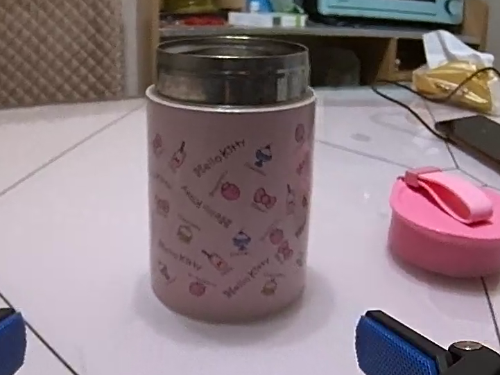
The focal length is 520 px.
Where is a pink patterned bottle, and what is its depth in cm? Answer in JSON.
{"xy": [231, 104], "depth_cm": 21.3}
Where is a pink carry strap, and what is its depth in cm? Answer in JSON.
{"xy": [459, 197], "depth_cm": 27.3}
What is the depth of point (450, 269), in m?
0.27
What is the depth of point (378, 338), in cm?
12.2
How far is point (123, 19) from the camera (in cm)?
133.6
